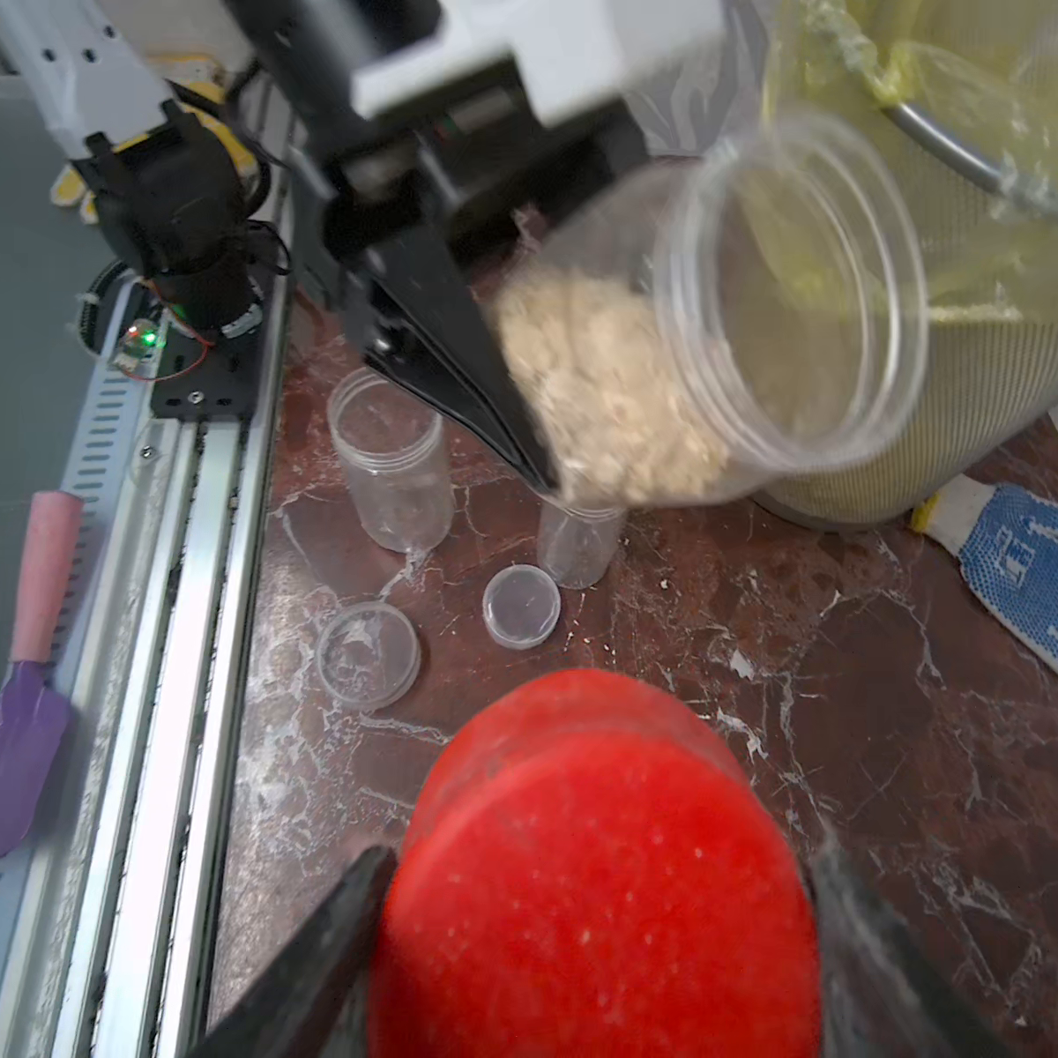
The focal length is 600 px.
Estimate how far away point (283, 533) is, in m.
0.431
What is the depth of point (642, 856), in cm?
7.4
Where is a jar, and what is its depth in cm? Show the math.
Location: (392, 465)
Endpoints: (344, 472), (446, 446)
Span in pixels = sqrt((446 - 344)**2 + (472 - 446)**2) = 105 px
Actual span ~ 5.9 cm
Distance = focal length * actual span / span in pixels = 600 * 5.9 / 105 = 33.7 cm
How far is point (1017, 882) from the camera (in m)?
0.396
